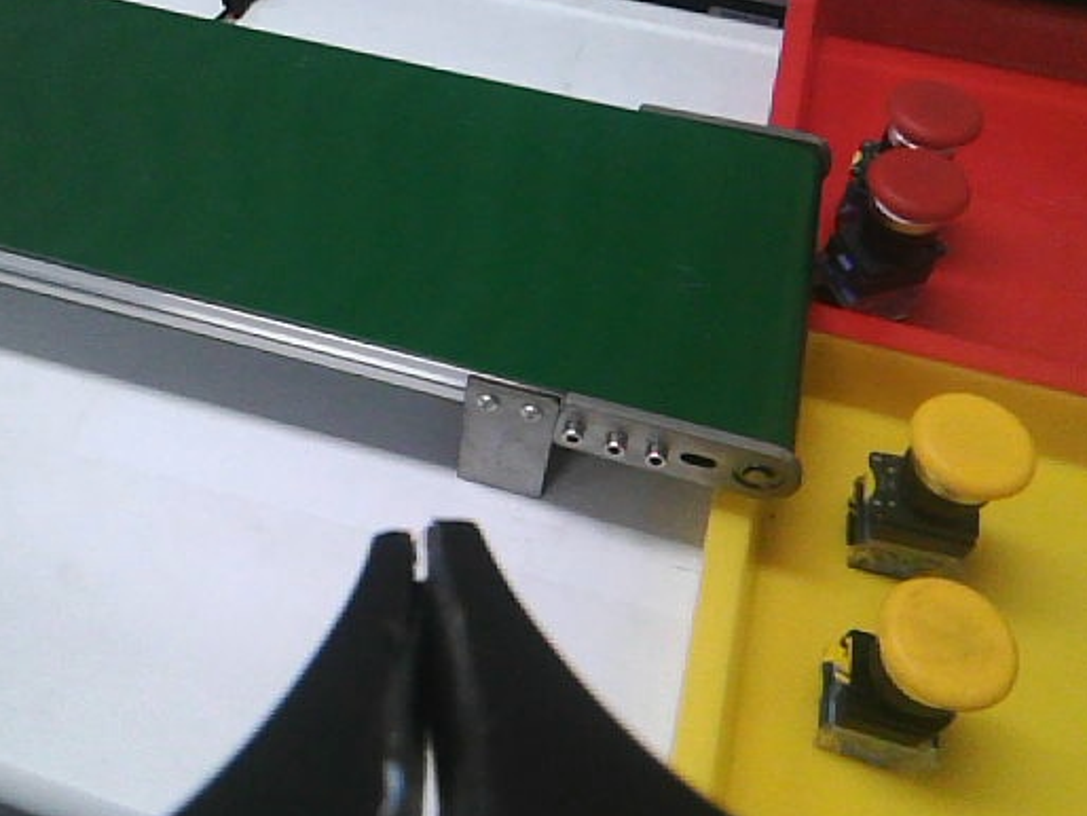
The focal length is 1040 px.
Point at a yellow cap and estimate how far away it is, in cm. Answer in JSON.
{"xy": [946, 645], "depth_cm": 29.1}
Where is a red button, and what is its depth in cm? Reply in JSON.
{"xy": [933, 115], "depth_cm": 42.3}
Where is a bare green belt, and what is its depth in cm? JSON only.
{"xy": [434, 231], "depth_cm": 39.5}
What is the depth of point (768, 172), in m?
0.414
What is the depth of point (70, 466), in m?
0.413
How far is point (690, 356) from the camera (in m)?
0.361
